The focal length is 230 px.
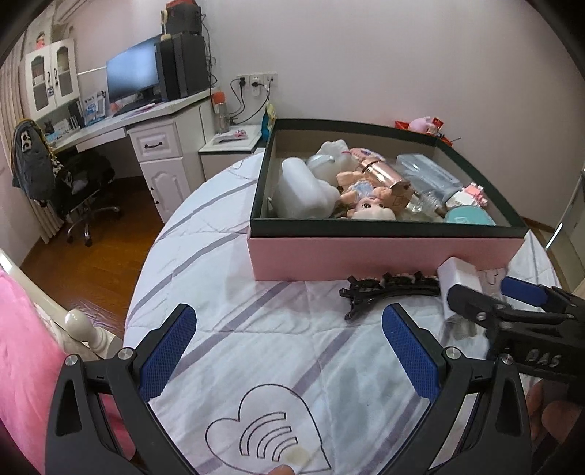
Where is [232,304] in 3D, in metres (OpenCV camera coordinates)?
(-0.038, 0.045, 0.152)

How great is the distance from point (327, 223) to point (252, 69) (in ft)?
4.476

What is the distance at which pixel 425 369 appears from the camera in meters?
0.062

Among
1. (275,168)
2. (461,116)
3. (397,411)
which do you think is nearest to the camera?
(397,411)

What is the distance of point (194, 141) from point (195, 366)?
114.7 cm

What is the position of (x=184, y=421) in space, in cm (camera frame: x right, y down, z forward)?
(-6.1, 10.7, 9.0)

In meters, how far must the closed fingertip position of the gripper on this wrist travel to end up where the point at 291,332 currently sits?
0.026

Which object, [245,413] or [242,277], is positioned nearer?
[245,413]

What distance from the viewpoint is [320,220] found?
0.436ft

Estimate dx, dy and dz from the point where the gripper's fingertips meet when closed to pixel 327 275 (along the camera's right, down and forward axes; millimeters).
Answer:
(30, -9, 33)

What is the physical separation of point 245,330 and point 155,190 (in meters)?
1.219

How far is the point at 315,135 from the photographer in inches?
12.16

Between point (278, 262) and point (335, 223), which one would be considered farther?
point (278, 262)

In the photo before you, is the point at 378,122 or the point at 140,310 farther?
the point at 378,122

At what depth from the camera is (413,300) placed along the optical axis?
152 millimetres

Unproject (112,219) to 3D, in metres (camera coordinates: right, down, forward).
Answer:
(-1.357, -0.169, 1.364)

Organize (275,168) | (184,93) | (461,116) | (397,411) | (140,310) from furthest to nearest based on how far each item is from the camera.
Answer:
(461,116) > (184,93) > (275,168) > (140,310) > (397,411)

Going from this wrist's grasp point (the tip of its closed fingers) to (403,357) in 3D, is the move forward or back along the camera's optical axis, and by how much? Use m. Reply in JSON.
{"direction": "back", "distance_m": 0.051}

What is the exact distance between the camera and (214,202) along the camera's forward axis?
0.237m

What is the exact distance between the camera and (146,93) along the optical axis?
103.0 centimetres

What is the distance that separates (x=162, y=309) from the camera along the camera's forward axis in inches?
5.73

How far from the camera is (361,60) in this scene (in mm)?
925

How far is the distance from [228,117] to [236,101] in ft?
0.393

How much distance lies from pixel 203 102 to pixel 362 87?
90.8cm

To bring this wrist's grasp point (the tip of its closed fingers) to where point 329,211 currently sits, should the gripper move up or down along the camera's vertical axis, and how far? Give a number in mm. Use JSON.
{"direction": "up", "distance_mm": 59}

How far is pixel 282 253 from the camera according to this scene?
149 mm

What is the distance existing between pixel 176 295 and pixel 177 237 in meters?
0.068
